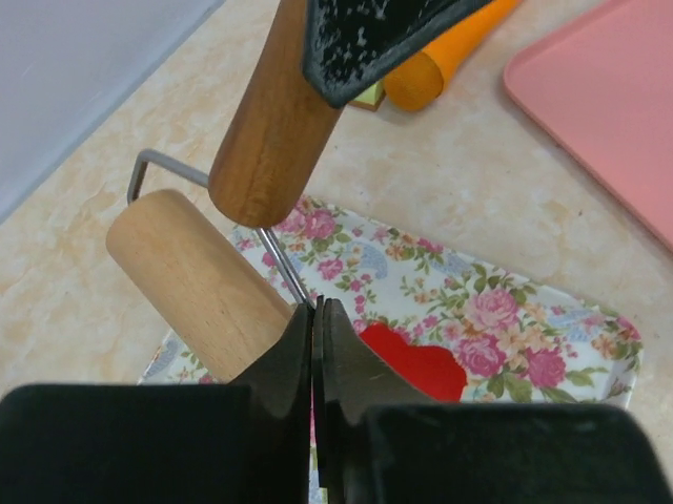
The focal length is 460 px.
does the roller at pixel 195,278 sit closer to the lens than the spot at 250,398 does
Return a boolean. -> False
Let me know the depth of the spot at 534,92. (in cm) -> 38 centimeters.
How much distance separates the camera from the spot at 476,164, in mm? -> Close to 370 millimeters.
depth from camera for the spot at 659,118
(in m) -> Roughly 0.35 meters from the viewpoint.
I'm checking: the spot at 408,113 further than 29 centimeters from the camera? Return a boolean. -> True
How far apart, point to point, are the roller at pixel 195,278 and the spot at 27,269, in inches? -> 14 inches or so.
